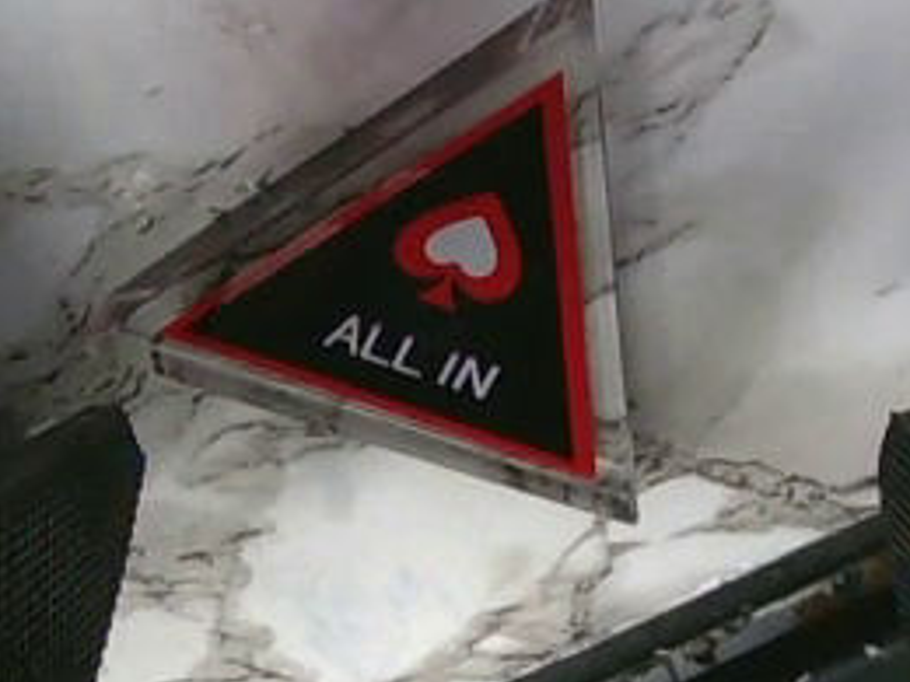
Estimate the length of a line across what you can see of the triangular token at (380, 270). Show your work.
Actual size ≈ 6.0 cm
Opposite edges: (115, 295), (610, 249)
Size in pixels = √((610 − 115)² + (295 − 249)²) = 497 px
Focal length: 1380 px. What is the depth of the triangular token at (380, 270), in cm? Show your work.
Depth = focal length × actual size ÷ size in pixels = 1380 × 6.0 ÷ 497 = 16.7 cm
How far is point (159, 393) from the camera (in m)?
0.173
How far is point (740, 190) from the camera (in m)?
0.159
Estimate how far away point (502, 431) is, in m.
0.168
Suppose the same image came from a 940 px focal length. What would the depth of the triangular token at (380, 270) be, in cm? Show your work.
Depth = focal length × actual size ÷ size in pixels = 940 × 6.0 ÷ 497 = 11.3 cm
